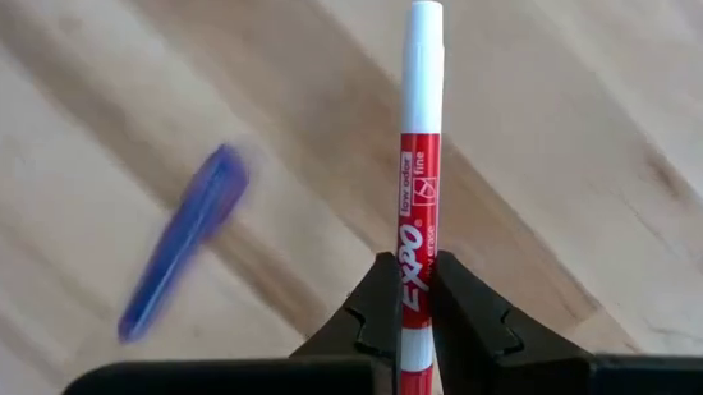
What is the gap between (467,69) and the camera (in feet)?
0.396

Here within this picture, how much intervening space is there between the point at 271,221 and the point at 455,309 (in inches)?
3.30

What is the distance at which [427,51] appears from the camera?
0.297ft

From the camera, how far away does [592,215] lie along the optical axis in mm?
125

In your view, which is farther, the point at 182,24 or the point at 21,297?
the point at 21,297

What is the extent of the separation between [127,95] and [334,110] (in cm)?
6.9

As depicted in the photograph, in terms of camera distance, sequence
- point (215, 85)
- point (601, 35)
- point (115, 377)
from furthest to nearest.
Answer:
point (215, 85) → point (601, 35) → point (115, 377)

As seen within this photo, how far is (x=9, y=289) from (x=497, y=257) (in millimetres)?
185

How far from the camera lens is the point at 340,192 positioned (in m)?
0.136

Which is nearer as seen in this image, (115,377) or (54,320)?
(115,377)

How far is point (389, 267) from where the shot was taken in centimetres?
9.5

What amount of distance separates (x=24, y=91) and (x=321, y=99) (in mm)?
102

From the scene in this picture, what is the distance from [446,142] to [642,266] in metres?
0.075

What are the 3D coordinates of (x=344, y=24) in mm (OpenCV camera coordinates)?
(-2, -51, 123)

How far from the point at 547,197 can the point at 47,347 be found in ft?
0.651

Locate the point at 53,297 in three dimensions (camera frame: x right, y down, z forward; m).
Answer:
(-0.115, 0.039, 0.165)

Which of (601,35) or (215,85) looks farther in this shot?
(215,85)

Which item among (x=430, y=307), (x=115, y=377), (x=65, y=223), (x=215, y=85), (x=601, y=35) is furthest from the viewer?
(x=65, y=223)

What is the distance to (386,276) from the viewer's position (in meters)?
0.089

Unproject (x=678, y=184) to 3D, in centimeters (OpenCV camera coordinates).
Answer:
(9.9, -0.4, 11.9)

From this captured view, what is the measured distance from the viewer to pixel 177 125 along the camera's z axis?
140 mm

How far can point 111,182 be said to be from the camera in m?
0.149

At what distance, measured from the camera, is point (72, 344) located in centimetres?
17.0
